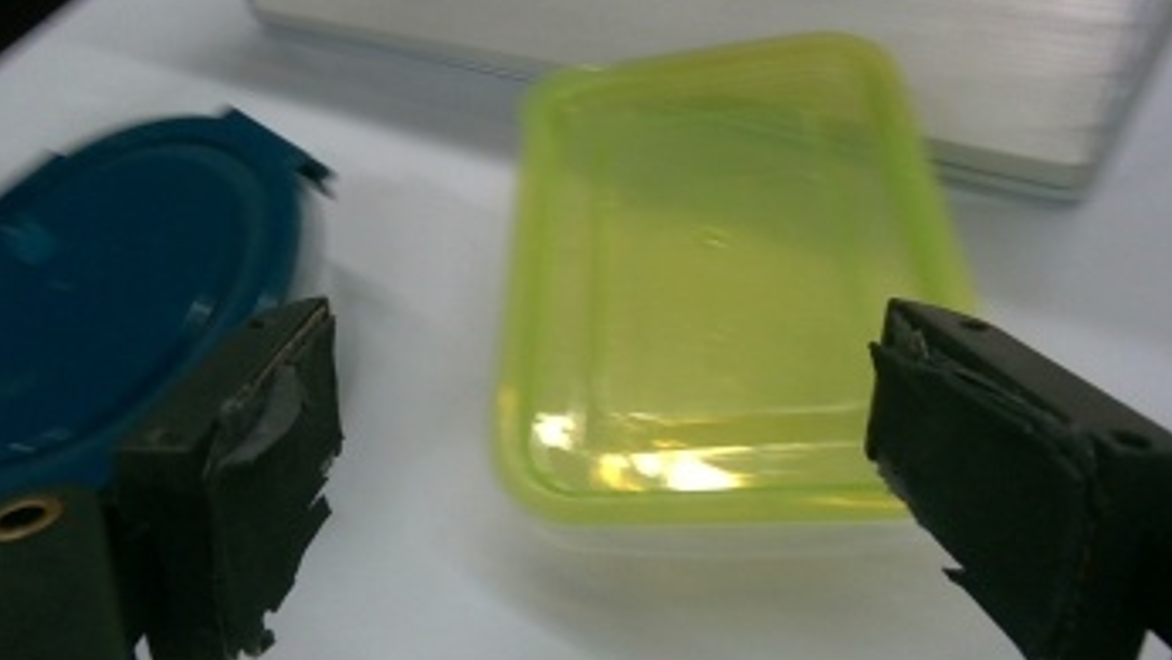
the blue lid z-depth = 8.3 inches
pixel of the yellow-green container = (706,286)
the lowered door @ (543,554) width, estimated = No lowered door in this image
